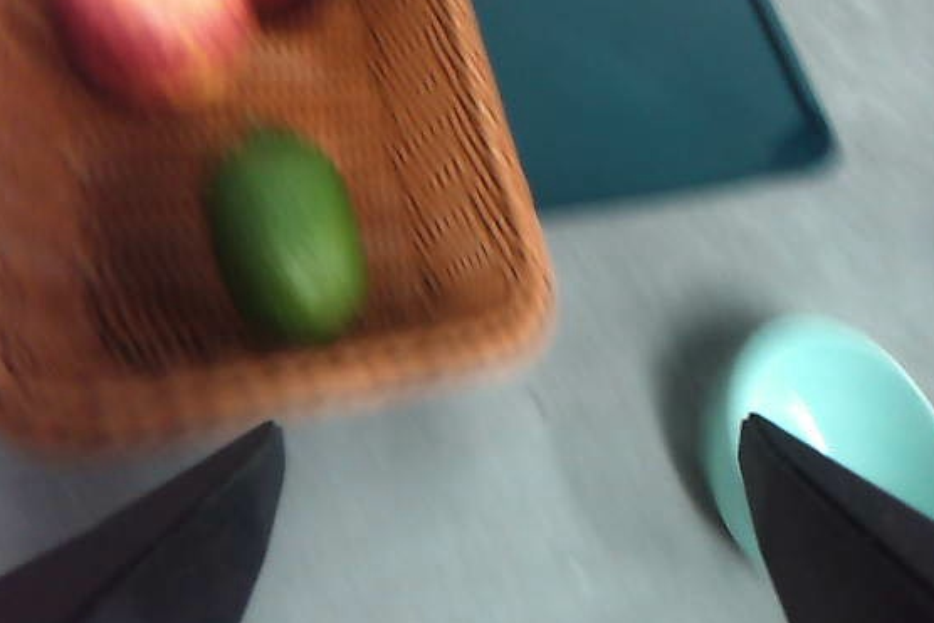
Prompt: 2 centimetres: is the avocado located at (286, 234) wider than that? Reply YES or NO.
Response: YES

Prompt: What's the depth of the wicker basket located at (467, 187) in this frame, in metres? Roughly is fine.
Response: approx. 0.32 metres

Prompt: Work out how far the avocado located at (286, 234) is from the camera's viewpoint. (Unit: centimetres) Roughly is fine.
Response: approx. 27 centimetres

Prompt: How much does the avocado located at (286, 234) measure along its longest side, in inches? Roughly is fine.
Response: approx. 3 inches

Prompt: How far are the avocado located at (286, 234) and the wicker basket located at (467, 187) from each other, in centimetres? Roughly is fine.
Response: approx. 8 centimetres

